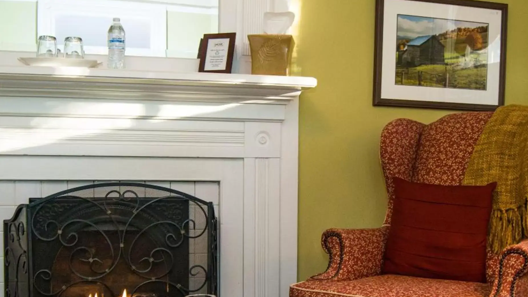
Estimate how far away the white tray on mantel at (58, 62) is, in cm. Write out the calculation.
Edges: (19, 60), (100, 63)
Actual size ≈ 32.7 cm
Apparent size = sqrt((100 - 19)^2 + (63 - 60)^2) = 81 px
Focal length ≈ 590 px
Depth = focal length * actual size / apparent size = 590 * 32.7 / 81 = 238.2 cm
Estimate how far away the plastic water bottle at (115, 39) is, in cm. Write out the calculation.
Edges: (116, 17), (116, 68)
Actual size ≈ 21.5 cm
Apparent size = 68 - 17 = 51 px
Depth = focal length * actual size / apparent size = 590 * 21.5 / 51 = 248.7 cm
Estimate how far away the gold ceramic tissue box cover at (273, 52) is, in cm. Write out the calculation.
Edges: (248, 45), (294, 45)
Actual size ≈ 20.0 cm
Apparent size = 294 - 248 = 46 px
Depth = focal length * actual size / apparent size = 590 * 20.0 / 46 = 256.5 cm
